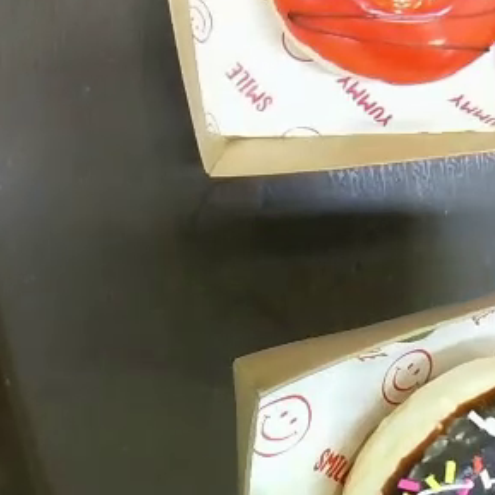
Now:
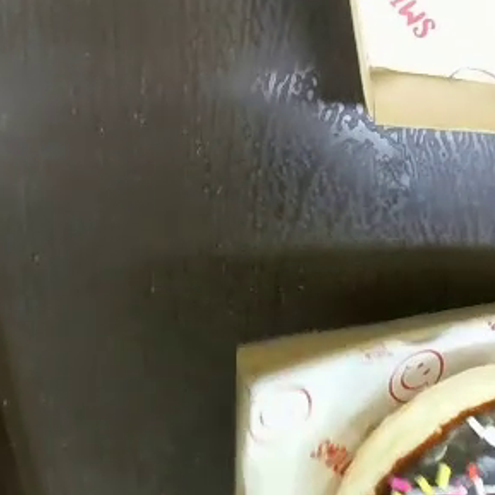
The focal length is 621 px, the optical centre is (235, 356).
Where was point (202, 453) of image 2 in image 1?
[149, 415]
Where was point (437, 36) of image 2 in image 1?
[273, 108]
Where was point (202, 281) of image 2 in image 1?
[137, 289]
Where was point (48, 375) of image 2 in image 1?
[38, 361]
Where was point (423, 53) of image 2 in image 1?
[265, 121]
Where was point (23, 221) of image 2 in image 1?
[16, 254]
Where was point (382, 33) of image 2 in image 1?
[235, 111]
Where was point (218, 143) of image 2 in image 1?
[138, 194]
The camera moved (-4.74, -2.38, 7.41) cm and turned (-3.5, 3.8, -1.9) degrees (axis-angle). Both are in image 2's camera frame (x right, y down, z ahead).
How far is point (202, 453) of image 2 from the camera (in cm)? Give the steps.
Same point in image 1: (149, 415)
Lens distortion: small
Without the rotation = (149, 415) rotated by (3.5, -3.8, 1.9) degrees = (106, 374)
Disparity in x = 106 - 202 = -96 px
Pixels from centre = 106 - 235 = -129 px
Depth = (focal length * move right - pixels from centre * move ahead) / disparity = (621 * (-4.74) - (-129) * 7.41) / (-96) = (-2943.54 - (-955.89)) / (-96) = -1987.65 / (-96) = 20.7 cm
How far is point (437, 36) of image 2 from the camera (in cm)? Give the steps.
Same point in image 1: (273, 108)
Lens distortion: too large to triangulate
Estimated depth ~ 13.7 cm
